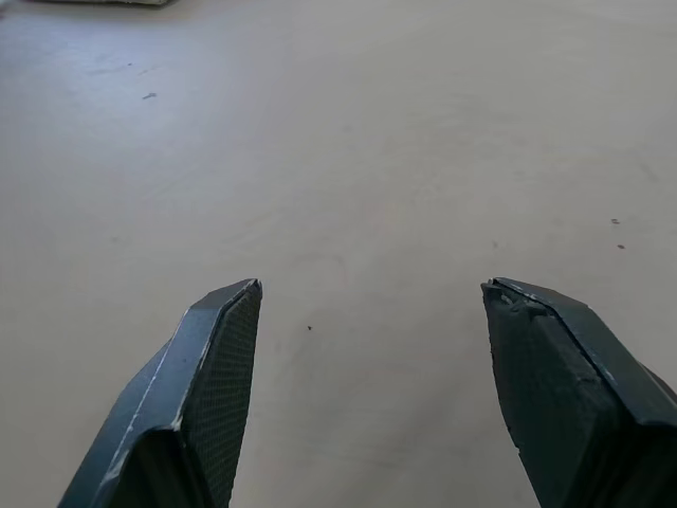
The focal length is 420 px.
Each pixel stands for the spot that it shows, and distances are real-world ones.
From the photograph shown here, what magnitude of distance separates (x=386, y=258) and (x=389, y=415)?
2.44 inches

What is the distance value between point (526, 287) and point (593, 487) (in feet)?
0.122

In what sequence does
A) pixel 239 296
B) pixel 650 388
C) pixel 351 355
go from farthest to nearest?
pixel 351 355
pixel 239 296
pixel 650 388

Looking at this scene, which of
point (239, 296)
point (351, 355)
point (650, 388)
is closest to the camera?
point (650, 388)

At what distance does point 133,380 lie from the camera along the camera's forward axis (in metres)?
0.063

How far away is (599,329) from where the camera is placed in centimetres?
6.7

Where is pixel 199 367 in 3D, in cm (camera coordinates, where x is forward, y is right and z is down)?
(6.3, -2.0, 1.7)

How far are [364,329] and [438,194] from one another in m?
0.074

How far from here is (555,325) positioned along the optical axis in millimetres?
71

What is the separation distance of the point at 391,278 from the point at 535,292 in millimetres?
67

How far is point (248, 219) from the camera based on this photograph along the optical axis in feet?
0.577

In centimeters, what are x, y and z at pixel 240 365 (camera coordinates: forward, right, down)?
(8.2, -1.8, 2.2)

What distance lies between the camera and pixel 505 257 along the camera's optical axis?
146 mm

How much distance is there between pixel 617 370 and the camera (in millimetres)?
60

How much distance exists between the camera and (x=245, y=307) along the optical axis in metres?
0.088

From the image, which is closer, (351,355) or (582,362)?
(582,362)

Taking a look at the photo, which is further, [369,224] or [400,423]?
[369,224]

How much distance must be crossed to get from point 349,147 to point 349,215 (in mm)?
46

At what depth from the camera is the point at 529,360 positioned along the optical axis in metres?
0.075

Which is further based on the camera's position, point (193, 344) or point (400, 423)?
point (400, 423)

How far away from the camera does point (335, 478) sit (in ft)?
0.310

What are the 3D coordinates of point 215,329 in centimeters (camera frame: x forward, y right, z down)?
(7.1, -2.0, 1.3)

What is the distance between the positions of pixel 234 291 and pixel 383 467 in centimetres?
5.3
